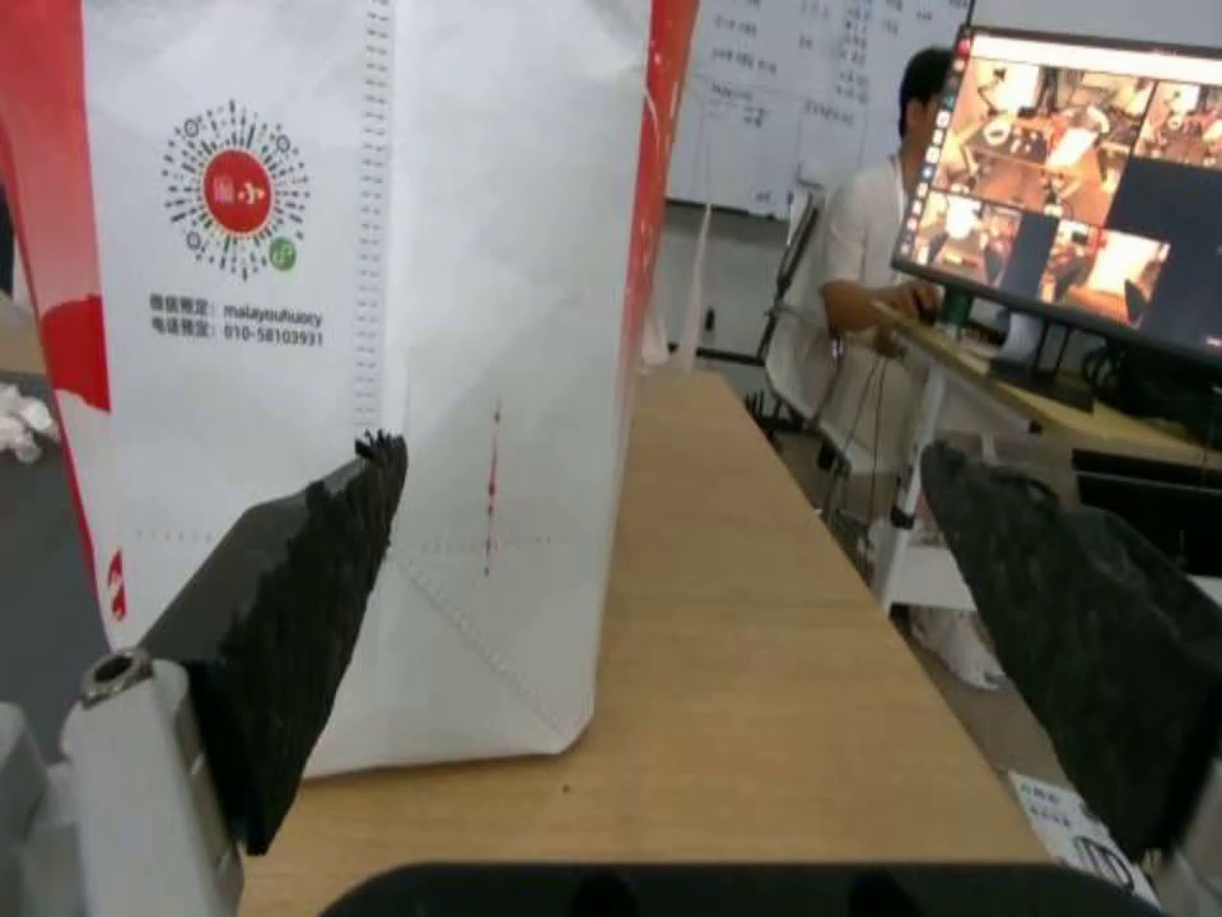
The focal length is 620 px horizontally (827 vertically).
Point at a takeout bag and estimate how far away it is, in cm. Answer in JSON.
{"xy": [320, 220], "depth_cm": 22.9}
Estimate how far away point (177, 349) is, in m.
0.228
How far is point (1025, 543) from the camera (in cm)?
9.8
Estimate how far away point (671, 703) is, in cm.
37.5
